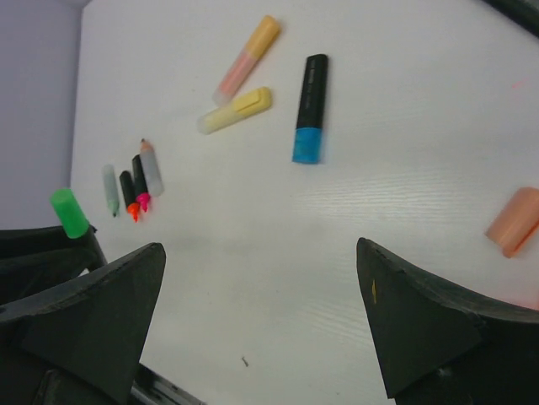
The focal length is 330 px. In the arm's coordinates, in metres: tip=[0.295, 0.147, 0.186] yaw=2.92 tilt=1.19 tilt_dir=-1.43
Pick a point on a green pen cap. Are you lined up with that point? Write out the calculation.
Green pen cap: pixel (76, 224)
Going straight down, the gripper lands at: (399, 253)
Offset right in the picture ≈ -0.172 m
Offset up in the picture ≈ 0.024 m
Picture right, in the arm's axes = (cos(yaw), sin(yaw)) = (cos(2.92), sin(2.92)) = (-0.976, 0.220)
Picture up, in the arm's axes = (-sin(yaw), cos(yaw)) = (-0.220, -0.976)
Move = offset right · picture right + offset up · picture up = -0.172 · (-0.976, 0.220) + 0.024 · (-0.220, -0.976) = (0.163, -0.061) m
Goal = tip + move = (0.295, 0.147) + (0.163, -0.061) = (0.458, 0.086) m
Distance to move = √(0.163² + (-0.061)²) = 0.174 m
Lined up (within 0.02 m)? 0.174 ≥ 0.02, so no
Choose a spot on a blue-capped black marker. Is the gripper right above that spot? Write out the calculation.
Blue-capped black marker: pixel (307, 141)
Going straight down, the gripper lands at: (399, 253)
Offset right in the picture ≈ -0.069 m
Offset up in the picture ≈ 0.105 m
Picture right, in the arm's axes = (cos(yaw), sin(yaw)) = (cos(2.92), sin(2.92)) = (-0.976, 0.220)
Picture up, in the arm's axes = (-sin(yaw), cos(yaw)) = (-0.220, -0.976)
Move = offset right · picture right + offset up · picture up = -0.069 · (-0.976, 0.220) + 0.105 · (-0.220, -0.976) = (0.044, -0.118) m
Goal = tip + move = (0.295, 0.147) + (0.044, -0.118) = (0.339, 0.029) m
Distance to move = √(0.044² + (-0.118)²) = 0.126 m
Lined up (within 0.02 m)? 0.126 ≥ 0.02, so no
